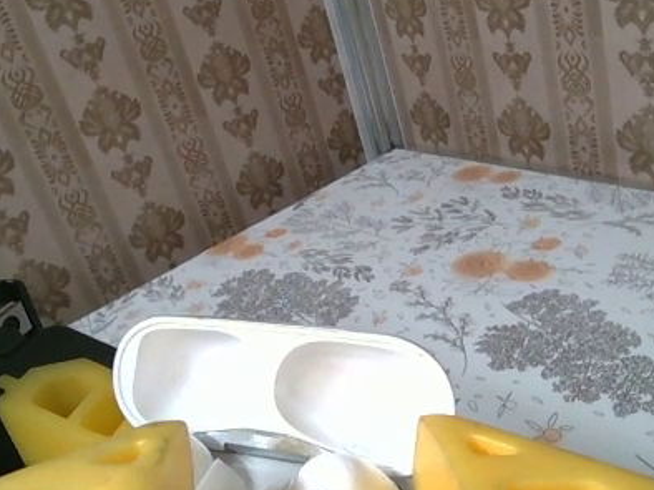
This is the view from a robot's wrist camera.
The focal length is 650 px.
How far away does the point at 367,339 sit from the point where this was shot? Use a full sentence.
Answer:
The point at 367,339 lies at roughly 10.3 centimetres from the camera.
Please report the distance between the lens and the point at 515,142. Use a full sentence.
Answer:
Measured from the camera, the point at 515,142 is 70.6 centimetres away.
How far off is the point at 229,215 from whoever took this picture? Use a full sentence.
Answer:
From where the picture was taken, the point at 229,215 is about 77.9 centimetres away.
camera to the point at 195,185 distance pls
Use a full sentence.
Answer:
The distance between the lens and the point at 195,185 is 74.5 centimetres.
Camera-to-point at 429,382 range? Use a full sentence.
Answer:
The z-distance from the camera to the point at 429,382 is 9.9 centimetres.
